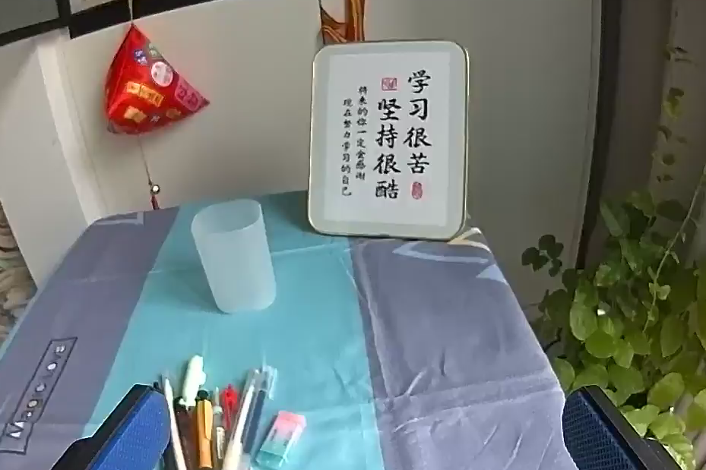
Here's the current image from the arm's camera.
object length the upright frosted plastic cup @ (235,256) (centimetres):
11
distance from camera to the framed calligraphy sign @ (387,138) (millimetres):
539
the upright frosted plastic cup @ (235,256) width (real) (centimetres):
7
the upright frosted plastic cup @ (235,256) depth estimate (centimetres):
42
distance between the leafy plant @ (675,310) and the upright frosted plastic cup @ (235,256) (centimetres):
56
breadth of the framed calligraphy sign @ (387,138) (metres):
0.19
